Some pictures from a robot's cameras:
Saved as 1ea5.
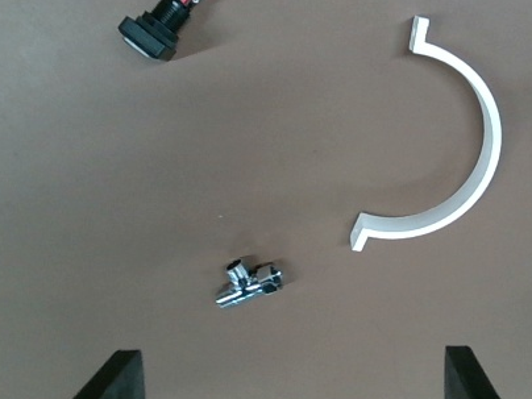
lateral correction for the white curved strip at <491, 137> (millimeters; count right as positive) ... +136
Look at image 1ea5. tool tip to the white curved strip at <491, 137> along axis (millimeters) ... 240
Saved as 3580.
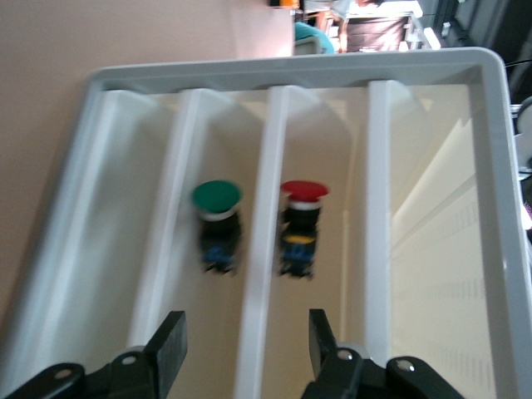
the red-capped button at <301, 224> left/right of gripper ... right
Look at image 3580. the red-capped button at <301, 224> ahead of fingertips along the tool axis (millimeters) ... 98
